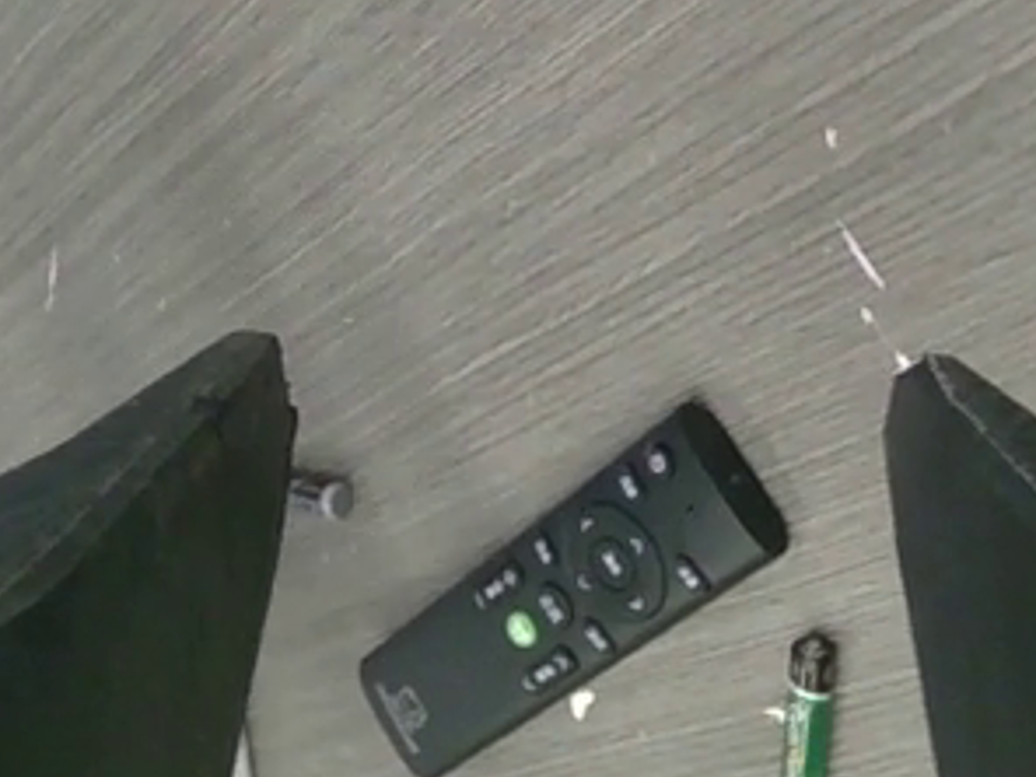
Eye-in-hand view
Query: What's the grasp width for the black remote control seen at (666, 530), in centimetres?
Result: About 3.7cm.
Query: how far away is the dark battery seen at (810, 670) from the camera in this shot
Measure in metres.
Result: Somewhere near 0.338m.
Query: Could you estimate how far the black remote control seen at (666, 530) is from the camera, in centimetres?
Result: Approximately 34.8cm.
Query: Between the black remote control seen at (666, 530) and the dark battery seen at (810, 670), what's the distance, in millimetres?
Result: They're about 44mm apart.
